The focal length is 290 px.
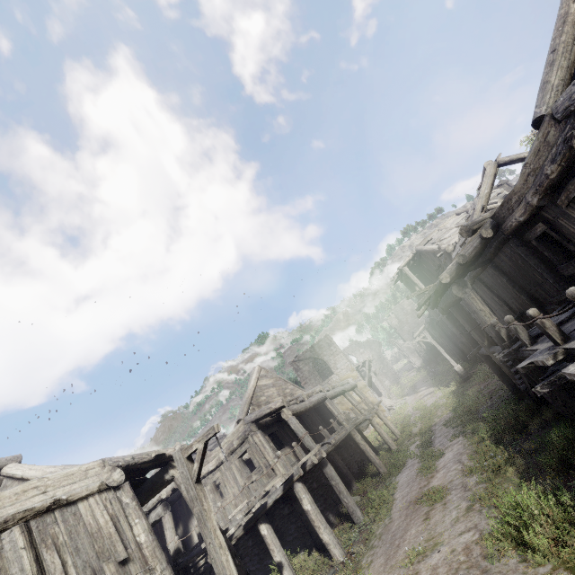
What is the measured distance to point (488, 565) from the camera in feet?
15.1

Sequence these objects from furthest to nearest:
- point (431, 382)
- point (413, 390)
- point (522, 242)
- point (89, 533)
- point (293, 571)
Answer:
point (413, 390) > point (431, 382) > point (293, 571) > point (522, 242) > point (89, 533)

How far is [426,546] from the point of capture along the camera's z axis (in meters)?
6.29

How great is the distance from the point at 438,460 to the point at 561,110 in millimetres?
11125

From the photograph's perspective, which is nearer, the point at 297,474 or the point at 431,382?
the point at 297,474

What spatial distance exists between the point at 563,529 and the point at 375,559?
4723 mm

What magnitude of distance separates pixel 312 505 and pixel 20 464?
10131mm

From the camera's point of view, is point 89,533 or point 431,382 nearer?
point 89,533

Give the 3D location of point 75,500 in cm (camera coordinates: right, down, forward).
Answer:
(-516, 521, 702)

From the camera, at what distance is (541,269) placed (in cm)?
822

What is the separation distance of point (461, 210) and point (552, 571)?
26478 millimetres

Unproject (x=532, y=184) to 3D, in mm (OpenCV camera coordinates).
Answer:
(5515, -2317, 6477)

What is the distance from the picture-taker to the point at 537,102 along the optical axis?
5.35 m

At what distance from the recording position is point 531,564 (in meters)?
4.15

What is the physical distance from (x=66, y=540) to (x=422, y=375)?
43.9 metres

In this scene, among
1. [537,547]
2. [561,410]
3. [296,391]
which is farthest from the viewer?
[296,391]

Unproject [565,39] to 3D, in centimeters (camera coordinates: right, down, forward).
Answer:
(507, -451, 524)

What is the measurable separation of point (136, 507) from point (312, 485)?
8739mm

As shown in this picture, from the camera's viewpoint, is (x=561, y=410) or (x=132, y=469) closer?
(x=561, y=410)

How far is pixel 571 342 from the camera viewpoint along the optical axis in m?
4.97

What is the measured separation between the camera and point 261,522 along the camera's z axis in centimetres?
1060

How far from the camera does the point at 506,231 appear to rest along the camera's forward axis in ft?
28.1

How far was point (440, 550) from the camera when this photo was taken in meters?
5.83
